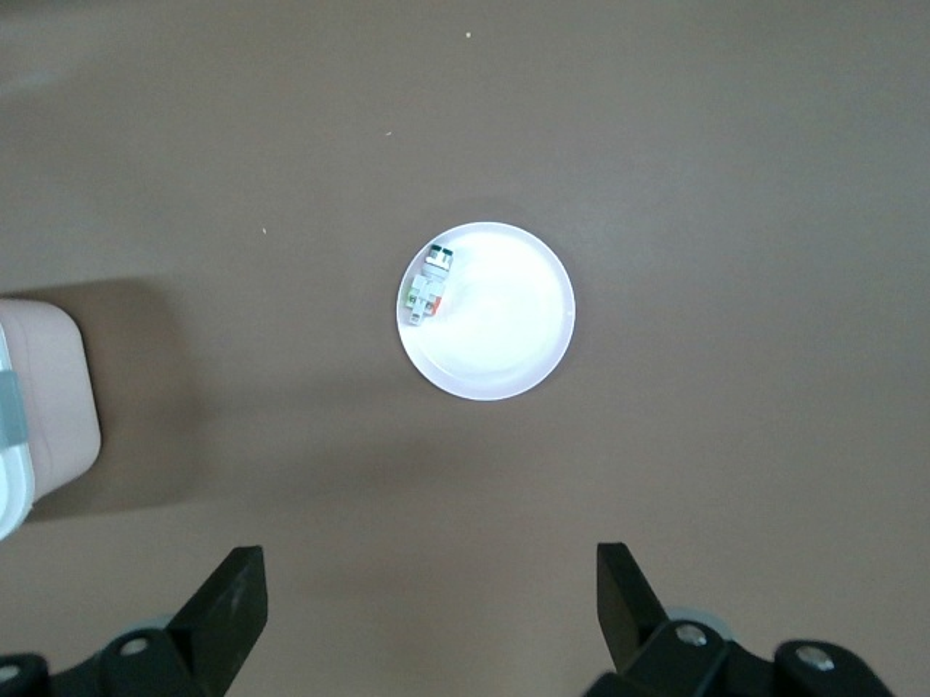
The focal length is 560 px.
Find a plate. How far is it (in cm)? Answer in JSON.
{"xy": [499, 333], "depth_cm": 59.8}
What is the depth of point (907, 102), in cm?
56.5
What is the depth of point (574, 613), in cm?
62.9
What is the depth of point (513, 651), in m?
0.636
